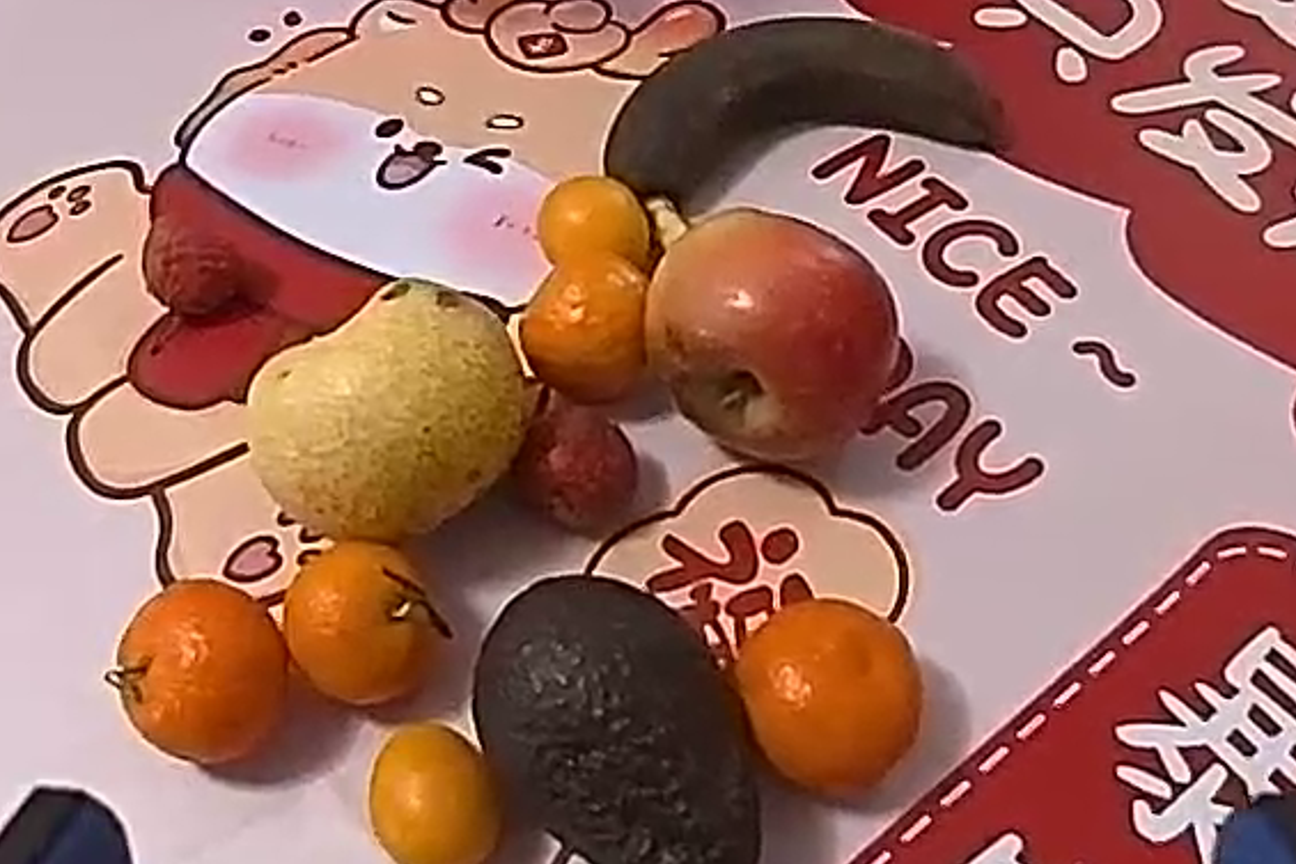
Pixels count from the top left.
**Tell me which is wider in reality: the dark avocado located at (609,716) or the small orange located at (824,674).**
the dark avocado

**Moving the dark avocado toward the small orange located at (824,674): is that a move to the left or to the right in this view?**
right

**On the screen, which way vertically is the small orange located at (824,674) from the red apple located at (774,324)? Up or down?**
down

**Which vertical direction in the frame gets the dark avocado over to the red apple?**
up

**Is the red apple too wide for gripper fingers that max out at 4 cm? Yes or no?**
yes

